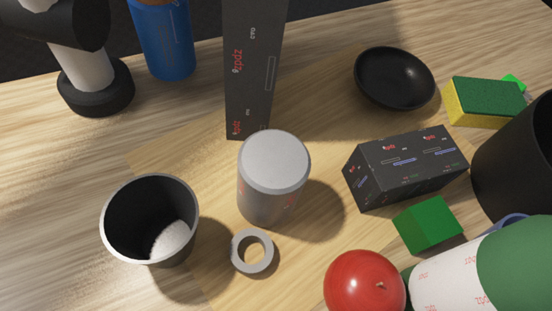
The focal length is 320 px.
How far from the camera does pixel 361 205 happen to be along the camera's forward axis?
0.412 m

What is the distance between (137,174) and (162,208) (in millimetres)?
74

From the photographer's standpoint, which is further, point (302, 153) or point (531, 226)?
point (302, 153)

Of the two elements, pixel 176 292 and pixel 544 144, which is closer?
pixel 176 292

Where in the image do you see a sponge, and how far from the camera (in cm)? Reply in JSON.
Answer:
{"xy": [482, 102], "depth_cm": 49.1}

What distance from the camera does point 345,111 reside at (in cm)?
50.0

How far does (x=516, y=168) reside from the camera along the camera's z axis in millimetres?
385

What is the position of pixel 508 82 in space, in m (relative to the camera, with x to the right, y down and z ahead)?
(0.372, -0.116, 0.519)

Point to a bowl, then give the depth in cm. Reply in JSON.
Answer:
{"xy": [393, 79], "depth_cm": 54.2}

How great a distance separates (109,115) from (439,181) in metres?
0.440

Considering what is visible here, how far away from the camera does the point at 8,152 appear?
40.7cm

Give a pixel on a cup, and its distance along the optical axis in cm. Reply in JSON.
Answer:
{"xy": [151, 221], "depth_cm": 37.3}

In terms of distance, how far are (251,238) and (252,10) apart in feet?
0.803

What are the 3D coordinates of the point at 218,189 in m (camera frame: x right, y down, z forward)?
(-0.073, 0.044, 0.413)

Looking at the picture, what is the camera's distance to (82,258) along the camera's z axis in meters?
0.356

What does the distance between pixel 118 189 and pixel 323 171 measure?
10.03 inches

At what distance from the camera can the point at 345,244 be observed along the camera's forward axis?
0.397m

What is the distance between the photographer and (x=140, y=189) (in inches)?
12.83

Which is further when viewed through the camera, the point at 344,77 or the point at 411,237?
the point at 344,77

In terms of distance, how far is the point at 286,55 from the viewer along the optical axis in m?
0.548
